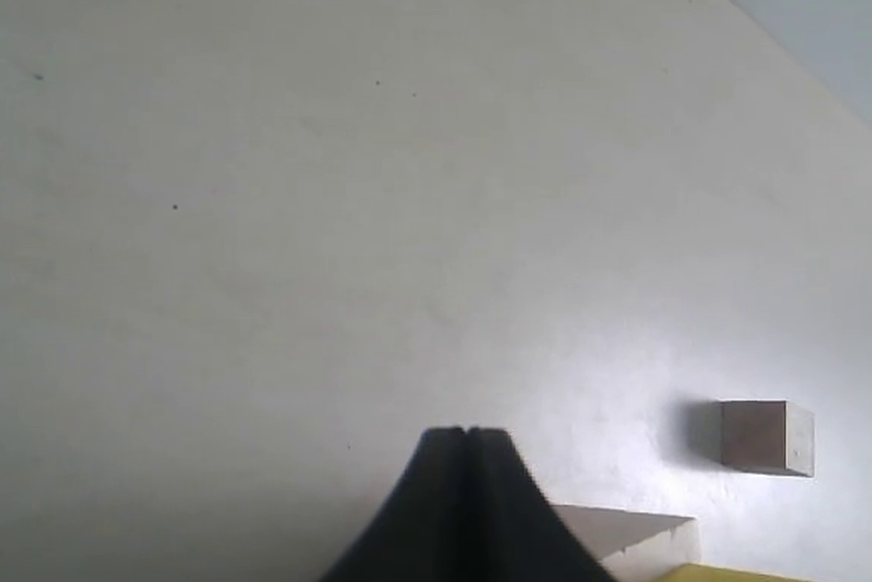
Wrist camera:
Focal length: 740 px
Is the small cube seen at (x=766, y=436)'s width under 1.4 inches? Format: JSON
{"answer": false}
